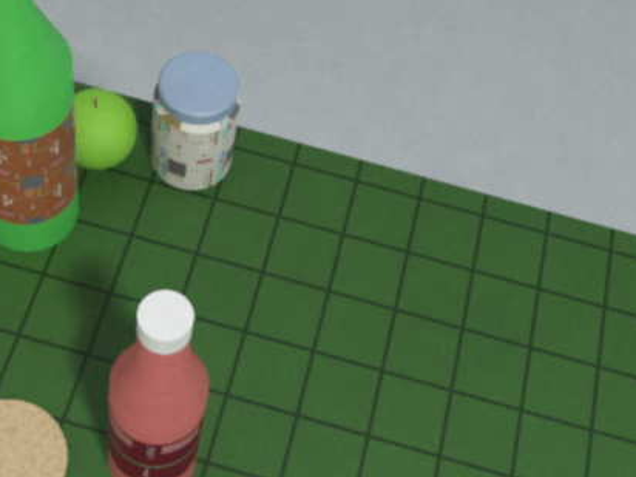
estimated 3D distance, the jar near (x=195, y=121) to the coaster near (x=3, y=460) ... 0.28 meters.
which farther the jar near (x=195, y=121) or the bottle near (x=17, y=99) ... The jar.
measured depth of pixel (x=145, y=324) ... 0.62 meters.
